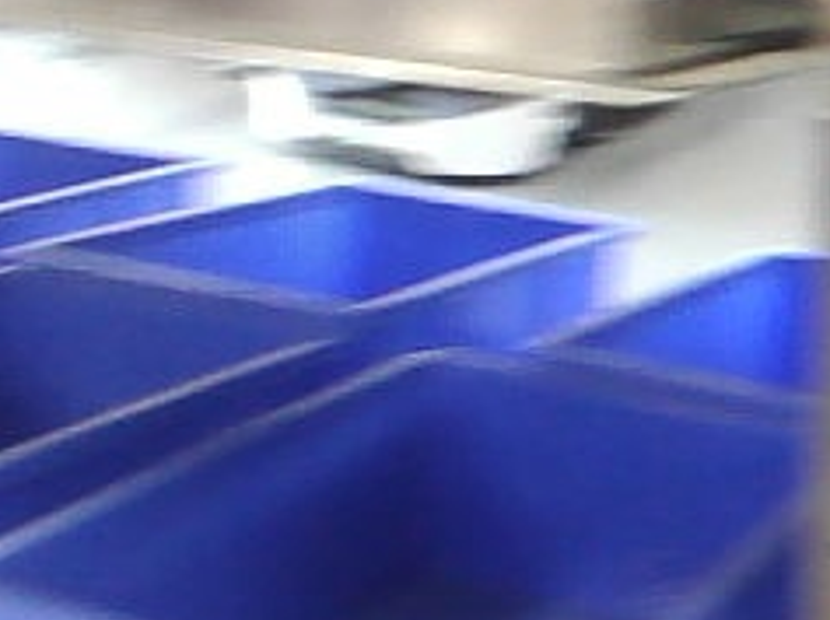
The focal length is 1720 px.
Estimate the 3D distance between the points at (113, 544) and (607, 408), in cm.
38.9
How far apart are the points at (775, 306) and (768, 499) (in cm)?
45.7
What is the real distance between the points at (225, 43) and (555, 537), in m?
0.662
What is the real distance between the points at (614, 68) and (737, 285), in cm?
97.1
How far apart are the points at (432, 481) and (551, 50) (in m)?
0.714
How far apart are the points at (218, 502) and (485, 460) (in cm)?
27.3
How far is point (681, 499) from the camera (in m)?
1.196
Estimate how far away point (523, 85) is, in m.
0.576
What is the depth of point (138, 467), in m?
1.101
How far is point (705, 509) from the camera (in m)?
1.192
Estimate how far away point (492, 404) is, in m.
1.245
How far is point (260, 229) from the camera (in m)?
1.690
